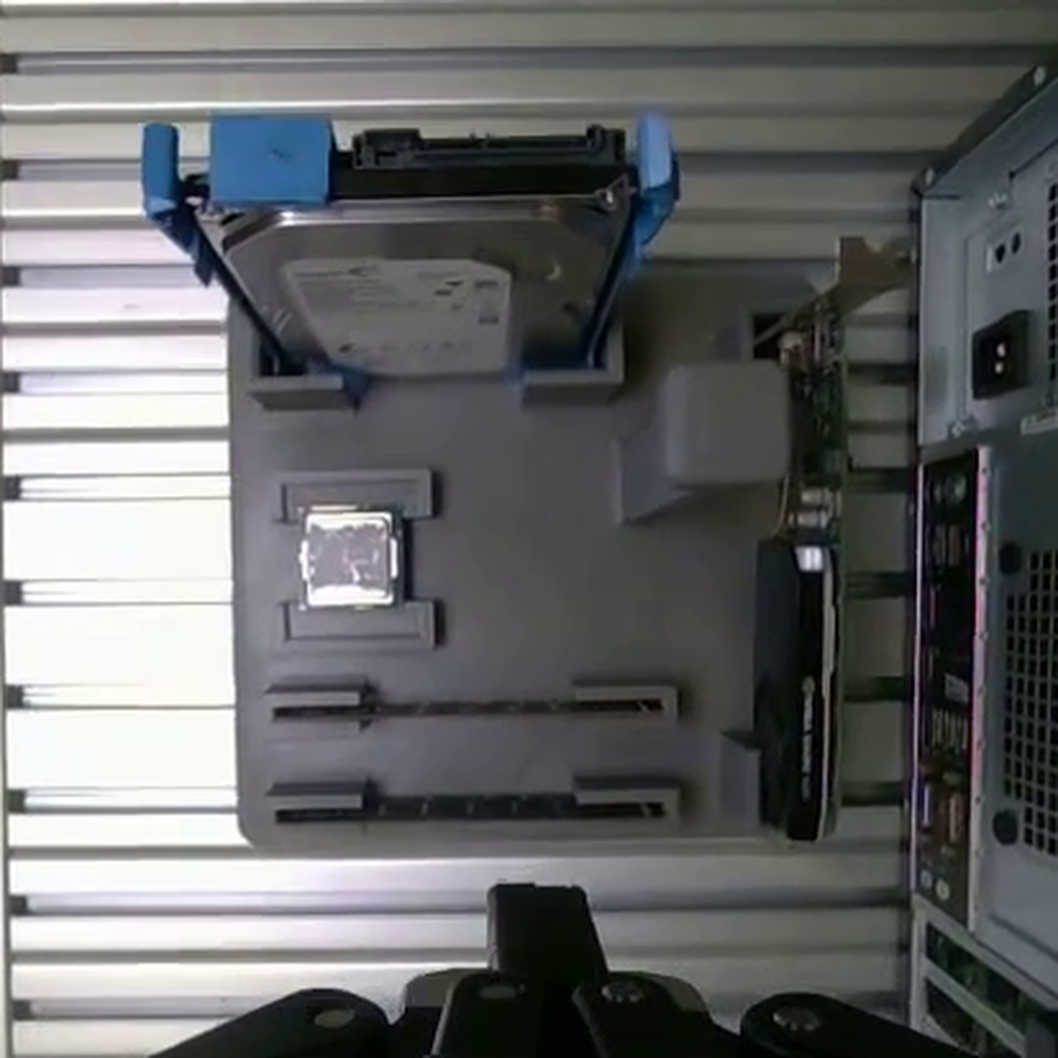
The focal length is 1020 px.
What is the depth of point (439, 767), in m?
0.370
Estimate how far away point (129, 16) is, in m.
0.378
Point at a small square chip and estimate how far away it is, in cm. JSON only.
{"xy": [352, 557], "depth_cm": 35.9}
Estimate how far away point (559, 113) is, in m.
0.377
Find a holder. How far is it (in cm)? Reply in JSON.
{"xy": [493, 569], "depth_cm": 37.0}
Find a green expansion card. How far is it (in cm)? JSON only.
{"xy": [805, 623], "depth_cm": 29.7}
